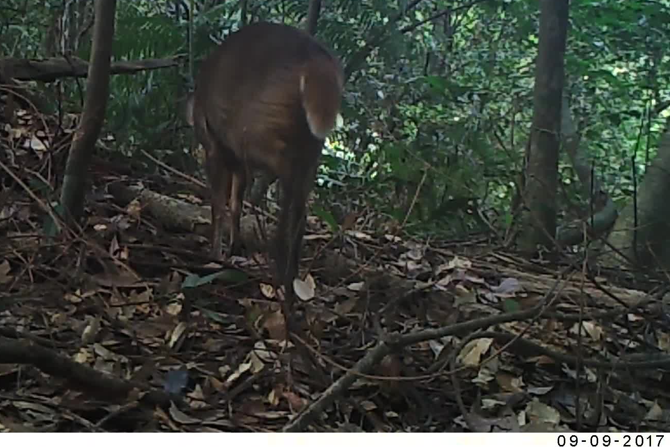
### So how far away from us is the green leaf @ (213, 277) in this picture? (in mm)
2845 mm.

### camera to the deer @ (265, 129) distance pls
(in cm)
301.9 cm.

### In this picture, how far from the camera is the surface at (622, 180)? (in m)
2.923 m.

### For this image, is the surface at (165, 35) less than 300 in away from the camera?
Yep.

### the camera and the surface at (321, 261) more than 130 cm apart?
Yep.

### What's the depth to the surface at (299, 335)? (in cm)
266.9 cm.

